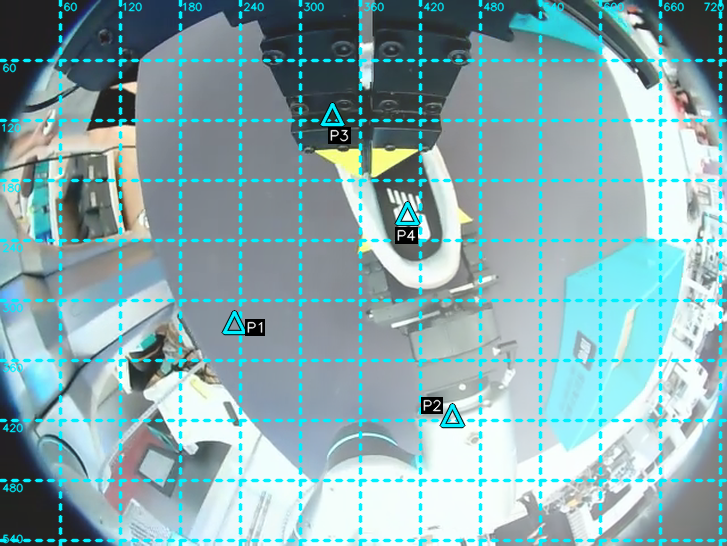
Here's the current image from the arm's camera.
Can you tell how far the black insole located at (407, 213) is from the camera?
approximately 233 mm

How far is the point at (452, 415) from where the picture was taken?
approximately 162 mm

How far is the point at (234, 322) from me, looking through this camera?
approximately 333 mm

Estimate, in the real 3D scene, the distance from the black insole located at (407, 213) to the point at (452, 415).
approximately 192 mm

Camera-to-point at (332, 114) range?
approximately 74 mm

